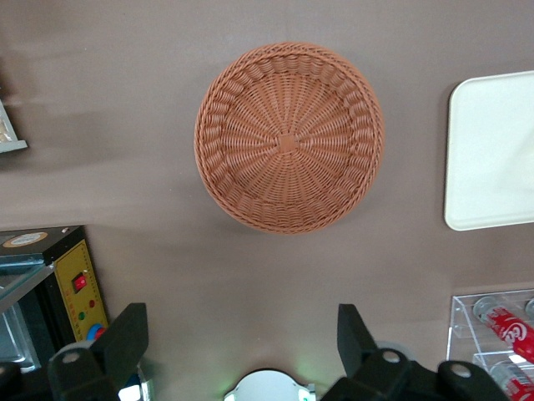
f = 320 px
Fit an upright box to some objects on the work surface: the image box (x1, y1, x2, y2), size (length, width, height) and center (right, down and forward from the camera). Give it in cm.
1. round wicker basket: [194, 43, 384, 234]; [28.3, 27.9, 6.0]; [3.2, -9.1, 52.5] cm

